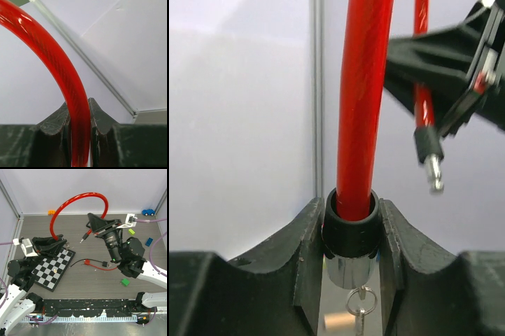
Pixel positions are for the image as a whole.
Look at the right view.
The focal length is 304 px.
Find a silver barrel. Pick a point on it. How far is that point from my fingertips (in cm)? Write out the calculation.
Where the fingertips would meet: at (348, 206), depth ≈ 14.9 cm
Silver barrel: at (351, 272), depth ≈ 12.0 cm
Ahead = object depth − fingertip depth = 12.0 − 14.9 = -2.9 cm
Right of the fingertips ≈ 0.2 cm
Down from the fingertips ≈ 2.3 cm
Straight-line distance = √(ahead² + right² + down²) = √((-2.9)² + 0.2² + 2.3²) = 3.7 cm
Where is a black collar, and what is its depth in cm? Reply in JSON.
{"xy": [351, 239], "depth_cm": 11.0}
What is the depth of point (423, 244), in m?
0.089
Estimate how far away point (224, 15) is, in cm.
68.5
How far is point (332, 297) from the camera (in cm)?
70.0
